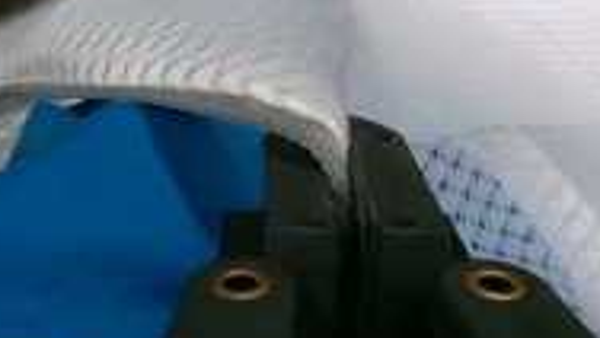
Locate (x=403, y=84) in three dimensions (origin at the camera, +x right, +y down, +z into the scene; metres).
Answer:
(0.039, -0.033, 0.267)

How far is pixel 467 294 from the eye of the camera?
7.1 centimetres

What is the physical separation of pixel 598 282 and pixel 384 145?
144 millimetres

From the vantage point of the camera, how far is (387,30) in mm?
282

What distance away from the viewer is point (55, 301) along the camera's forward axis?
0.085 meters

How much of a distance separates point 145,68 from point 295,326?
0.059m

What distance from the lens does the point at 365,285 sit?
81 millimetres

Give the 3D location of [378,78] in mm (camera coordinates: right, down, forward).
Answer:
(30, -35, 269)

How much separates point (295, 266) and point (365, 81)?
19.4cm

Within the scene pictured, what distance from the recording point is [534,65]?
0.277 meters

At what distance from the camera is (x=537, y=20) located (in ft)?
0.952

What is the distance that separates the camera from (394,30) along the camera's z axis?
0.282 meters

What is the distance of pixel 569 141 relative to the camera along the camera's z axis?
25.7 cm

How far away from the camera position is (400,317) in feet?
0.262

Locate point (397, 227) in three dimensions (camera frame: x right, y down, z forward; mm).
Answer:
(11, 6, 78)
